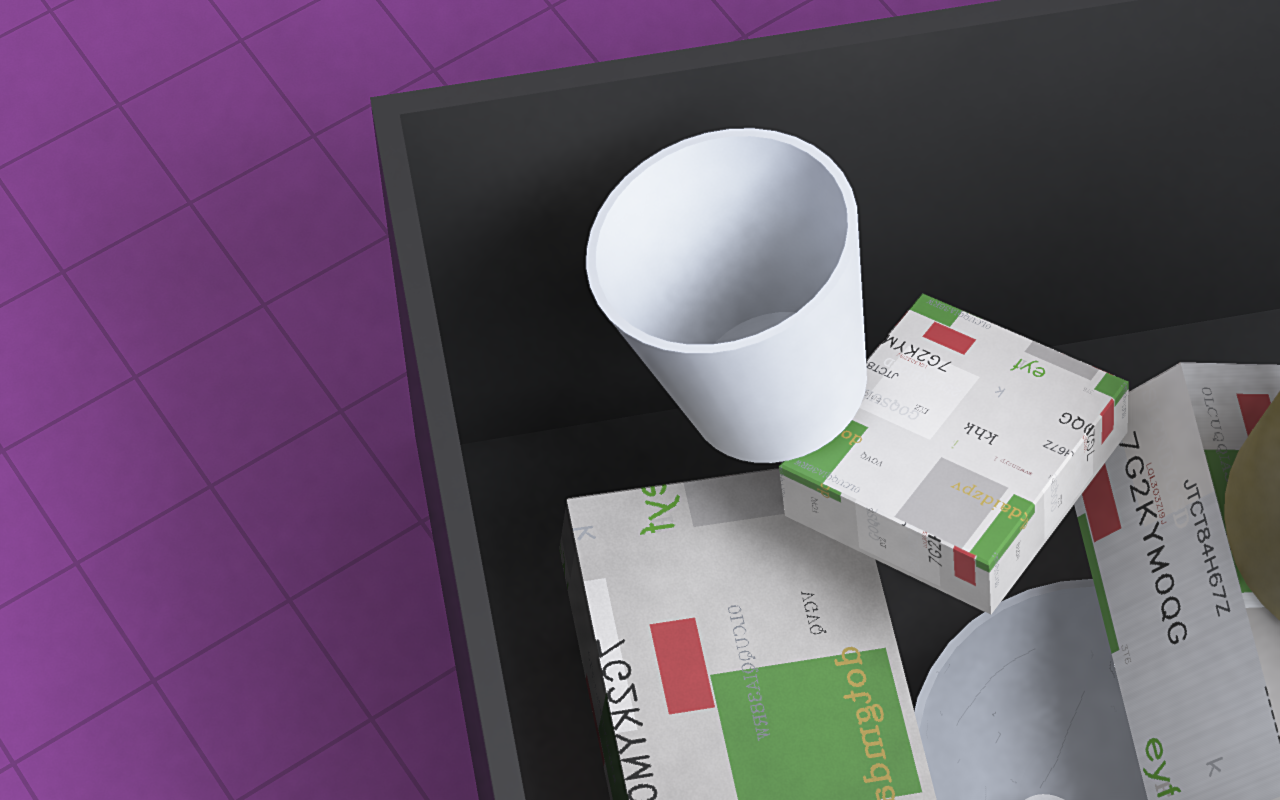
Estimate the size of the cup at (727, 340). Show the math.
Real span ≈ 10.3 cm
Edges: (715, 132), (734, 457)
Apparent span = √((734 - 715)² + (457 - 132)²) = 326 px
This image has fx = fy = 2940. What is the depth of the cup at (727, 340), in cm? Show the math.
Distance from the camera = focal length × real span / apparent span = 2940 × 10.3 / 326 = 92.9 cm
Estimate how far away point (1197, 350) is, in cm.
112.5
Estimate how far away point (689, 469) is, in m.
1.100
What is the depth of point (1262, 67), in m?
0.985
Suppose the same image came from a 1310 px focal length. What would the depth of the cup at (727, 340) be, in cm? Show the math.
Distance from the camera = focal length × real span / apparent span = 1310 × 10.3 / 326 = 41.4 cm
